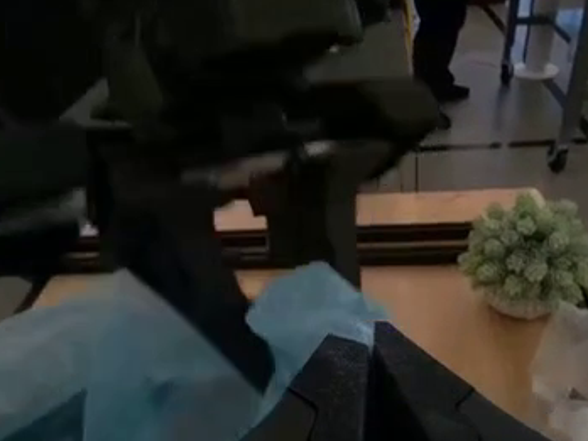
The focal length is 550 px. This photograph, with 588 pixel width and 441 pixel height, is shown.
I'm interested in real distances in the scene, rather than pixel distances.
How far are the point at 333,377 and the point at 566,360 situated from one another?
1.769ft

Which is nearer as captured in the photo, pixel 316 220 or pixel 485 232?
pixel 316 220

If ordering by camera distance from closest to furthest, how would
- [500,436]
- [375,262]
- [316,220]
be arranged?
[500,436]
[316,220]
[375,262]

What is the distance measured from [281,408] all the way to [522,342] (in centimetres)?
61.5

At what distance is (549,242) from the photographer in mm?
567

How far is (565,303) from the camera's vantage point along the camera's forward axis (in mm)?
573

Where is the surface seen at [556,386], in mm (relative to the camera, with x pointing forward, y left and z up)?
(507, -253, -160)

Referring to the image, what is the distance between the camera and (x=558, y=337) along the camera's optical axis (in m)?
0.56

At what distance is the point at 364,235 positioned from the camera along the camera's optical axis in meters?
0.80

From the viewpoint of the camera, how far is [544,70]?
334.3cm

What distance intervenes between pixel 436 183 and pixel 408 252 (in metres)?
1.95

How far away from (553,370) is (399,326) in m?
0.19

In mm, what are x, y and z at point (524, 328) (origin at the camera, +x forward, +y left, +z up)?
(625, -272, -127)

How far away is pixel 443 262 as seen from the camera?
2.451 feet

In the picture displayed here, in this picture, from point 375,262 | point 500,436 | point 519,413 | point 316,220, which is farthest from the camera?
point 375,262

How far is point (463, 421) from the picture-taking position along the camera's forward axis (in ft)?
0.20

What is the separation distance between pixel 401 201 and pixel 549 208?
0.970 feet

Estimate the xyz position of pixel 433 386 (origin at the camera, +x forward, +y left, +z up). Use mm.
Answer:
(72, -19, -22)

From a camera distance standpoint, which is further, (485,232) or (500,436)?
(485,232)

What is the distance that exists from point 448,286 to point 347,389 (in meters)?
0.67

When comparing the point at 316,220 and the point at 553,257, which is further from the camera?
the point at 553,257

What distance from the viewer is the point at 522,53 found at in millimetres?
3337

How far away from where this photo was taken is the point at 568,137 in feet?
8.47
